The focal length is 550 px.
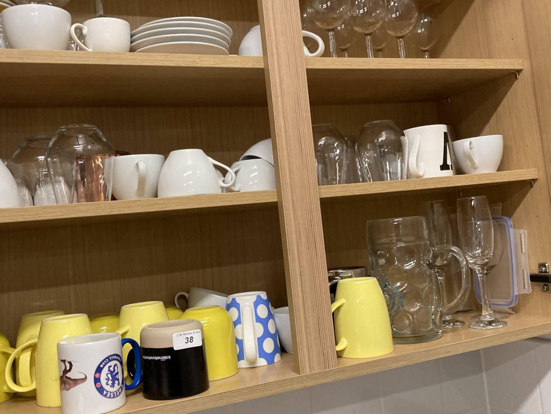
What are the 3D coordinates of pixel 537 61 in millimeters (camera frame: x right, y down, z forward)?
(563, -314, 1176)

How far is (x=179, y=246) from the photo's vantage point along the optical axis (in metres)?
1.22

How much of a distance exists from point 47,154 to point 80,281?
29 cm

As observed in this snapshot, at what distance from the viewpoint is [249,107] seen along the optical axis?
1.31 metres

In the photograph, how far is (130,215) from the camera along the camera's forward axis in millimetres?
991

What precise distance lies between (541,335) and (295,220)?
0.73 meters

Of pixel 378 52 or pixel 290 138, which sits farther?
pixel 378 52

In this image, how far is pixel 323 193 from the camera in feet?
3.31

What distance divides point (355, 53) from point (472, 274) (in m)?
0.62

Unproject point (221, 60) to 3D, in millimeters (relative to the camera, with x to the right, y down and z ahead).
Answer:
(-95, -257, 968)

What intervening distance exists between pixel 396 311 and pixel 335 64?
1.68 ft

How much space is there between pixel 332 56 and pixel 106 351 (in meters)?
0.75

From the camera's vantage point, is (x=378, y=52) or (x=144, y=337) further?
(x=378, y=52)

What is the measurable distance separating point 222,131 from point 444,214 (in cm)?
54

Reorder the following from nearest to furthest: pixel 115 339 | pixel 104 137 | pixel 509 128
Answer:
1. pixel 115 339
2. pixel 104 137
3. pixel 509 128

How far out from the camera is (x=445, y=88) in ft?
4.46

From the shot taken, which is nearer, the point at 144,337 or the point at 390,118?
the point at 144,337

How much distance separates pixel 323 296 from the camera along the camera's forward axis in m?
0.98

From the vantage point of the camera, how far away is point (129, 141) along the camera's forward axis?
3.93 feet

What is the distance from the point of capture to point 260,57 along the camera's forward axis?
995 mm

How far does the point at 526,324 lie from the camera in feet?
3.80

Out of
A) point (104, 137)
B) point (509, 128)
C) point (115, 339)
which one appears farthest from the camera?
point (509, 128)

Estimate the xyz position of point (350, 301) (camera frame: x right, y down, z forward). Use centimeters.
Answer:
(14, 17, 101)
